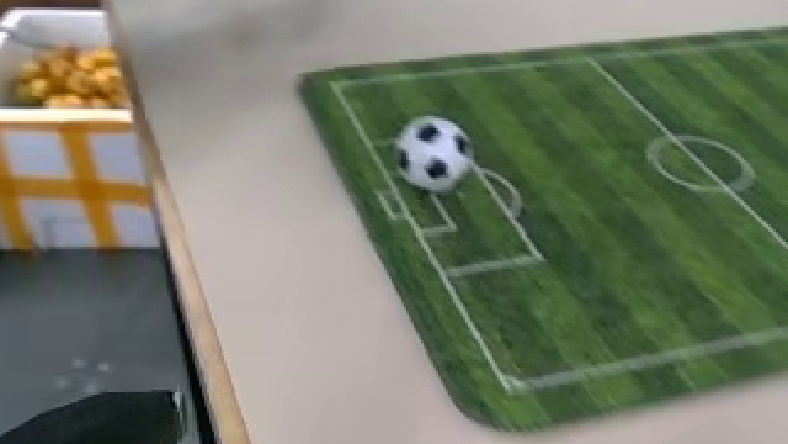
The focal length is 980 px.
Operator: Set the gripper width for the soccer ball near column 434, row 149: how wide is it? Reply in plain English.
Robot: The span of the soccer ball near column 434, row 149 from edge to edge is 2.2cm.
